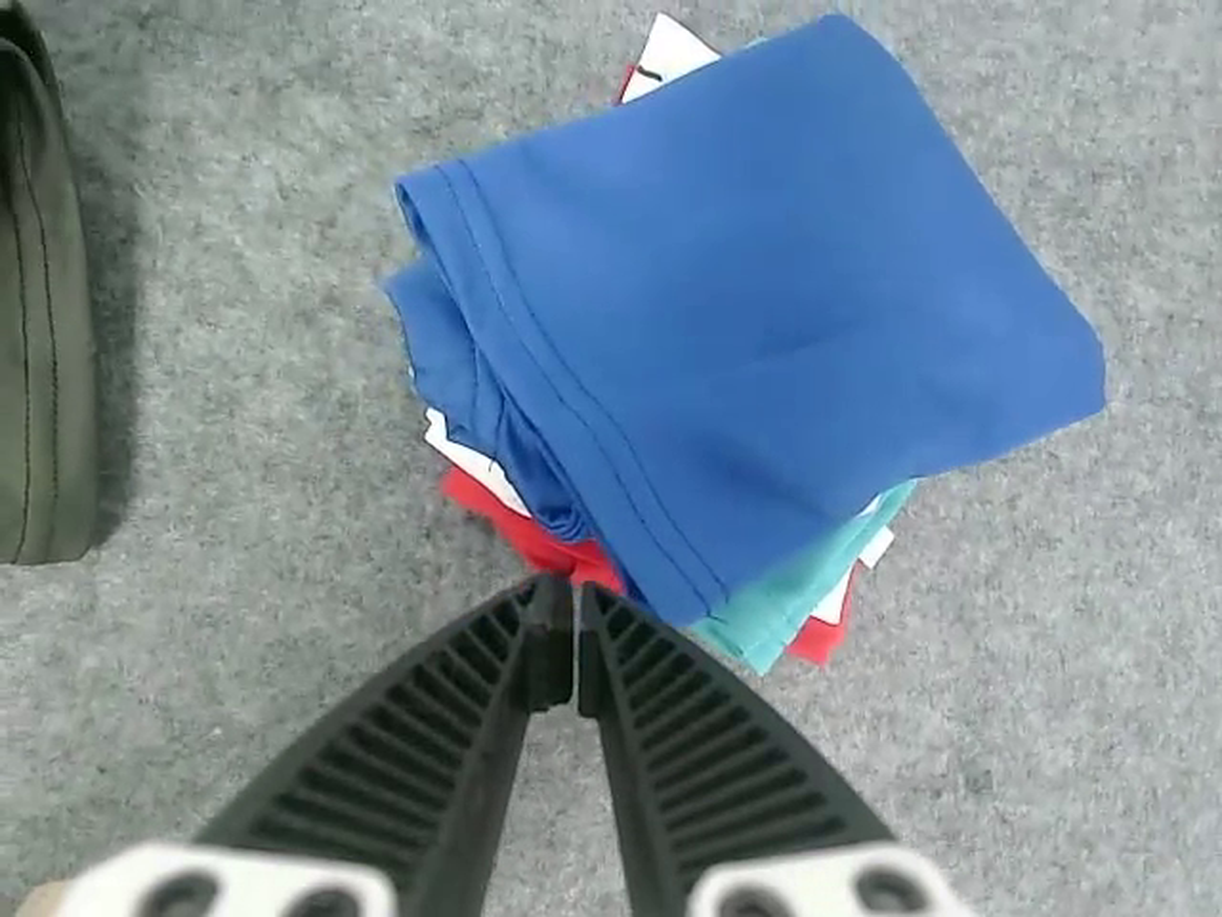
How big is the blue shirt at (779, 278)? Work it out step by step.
Real size ≈ 16.8 cm
Edges: (466, 442), (974, 178)
Apparent size = √((974 - 466)² + (442 - 178)²) = 573 px
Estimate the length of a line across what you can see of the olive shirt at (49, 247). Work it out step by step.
Real size ≈ 15.0 cm
Edges: (49, 60), (49, 562)
Apparent size = 562 - 60 = 502 px
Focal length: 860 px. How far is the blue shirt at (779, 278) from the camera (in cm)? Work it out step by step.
Depth = focal length × real size / apparent size = 860 × 16.8 / 573 = 25.2 cm
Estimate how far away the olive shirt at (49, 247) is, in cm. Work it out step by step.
Depth = focal length × real size / apparent size = 860 × 15.0 / 502 = 25.7 cm
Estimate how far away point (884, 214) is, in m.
0.251
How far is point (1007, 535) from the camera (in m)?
0.351
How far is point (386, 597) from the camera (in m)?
0.284
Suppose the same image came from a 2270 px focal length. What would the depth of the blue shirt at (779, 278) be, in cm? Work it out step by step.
Depth = focal length × real size / apparent size = 2270 × 16.8 / 573 = 66.6 cm
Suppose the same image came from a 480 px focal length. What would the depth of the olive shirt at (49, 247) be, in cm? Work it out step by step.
Depth = focal length × real size / apparent size = 480 × 15.0 / 502 = 14.3 cm
